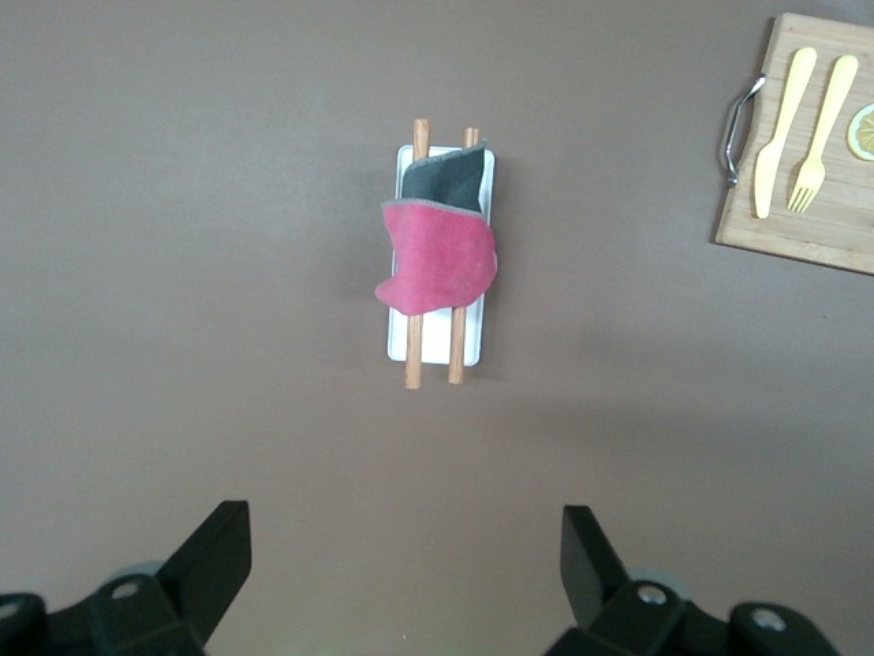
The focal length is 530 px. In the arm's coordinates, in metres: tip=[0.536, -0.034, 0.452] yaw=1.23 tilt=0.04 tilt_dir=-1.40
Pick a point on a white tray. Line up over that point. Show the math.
White tray: pixel (432, 351)
Where the gripper would land: (447, 347)
Error right in the image ≈ -0.017 m
Error up in the image ≈ -0.006 m
Image right, in the arm's axes = (cos(yaw), sin(yaw)) = (cos(1.23), sin(1.23)) = (0.334, 0.942)
Image up, in the arm's axes = (-sin(yaw), cos(yaw)) = (-0.942, 0.334)
Move = error right · image right + error up · image up = -0.017 · (0.334, 0.942) + (-0.006) · (-0.942, 0.334) = (0.000, -0.018) m
Target = tip + move = (0.536, -0.034) + (0.000, -0.018) = (0.536, -0.052) m
Distance to move = √(0.000² + (-0.018)²) = 0.018 m
Lined up before the move (within 0.02 m)? 0.018 < 0.02, so yes
